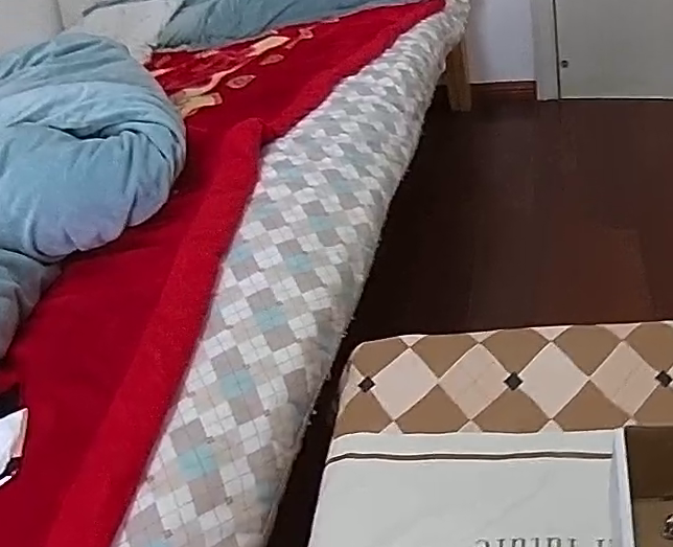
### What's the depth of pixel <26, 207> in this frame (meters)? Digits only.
0.69

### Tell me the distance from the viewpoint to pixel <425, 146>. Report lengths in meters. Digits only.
1.99

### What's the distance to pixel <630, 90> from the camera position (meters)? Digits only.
2.05

